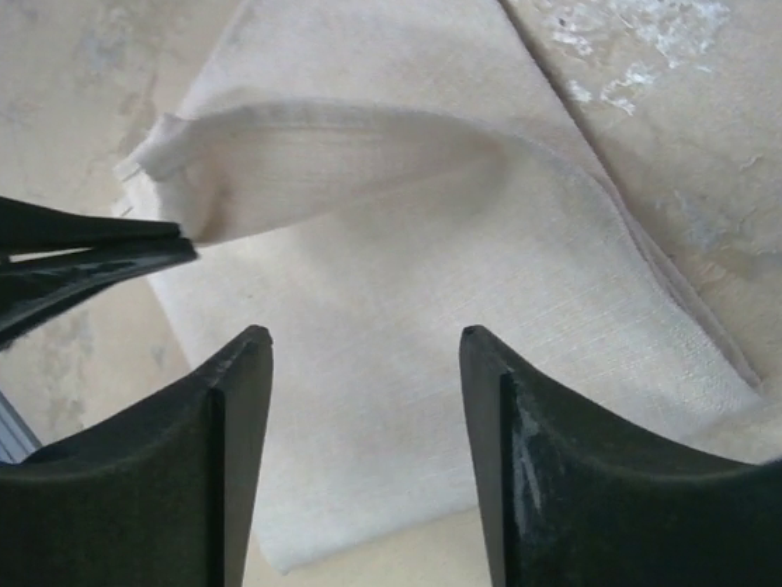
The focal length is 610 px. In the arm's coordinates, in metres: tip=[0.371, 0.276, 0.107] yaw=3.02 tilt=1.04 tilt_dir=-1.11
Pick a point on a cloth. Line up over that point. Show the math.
Cloth: at (407, 250)
Spot straight below the gripper: (543, 300)
Offset right in the image ≈ -0.059 m
Offset up in the image ≈ 0.015 m
Image right, in the arm's axes = (cos(yaw), sin(yaw)) = (cos(3.02), sin(3.02)) = (-0.993, 0.121)
Image up, in the arm's axes = (-sin(yaw), cos(yaw)) = (-0.121, -0.993)
Move = offset right * image right + offset up * image up = -0.059 * (-0.993, 0.121) + 0.015 * (-0.121, -0.993) = (0.057, -0.022) m
Target = tip + move = (0.371, 0.276) + (0.057, -0.022) = (0.428, 0.254) m
Distance to move = sqrt(0.057^2 + (-0.022)^2) = 0.061 m
Lined up before moving (within 0.02 m)? 0.061 >= 0.02, so no
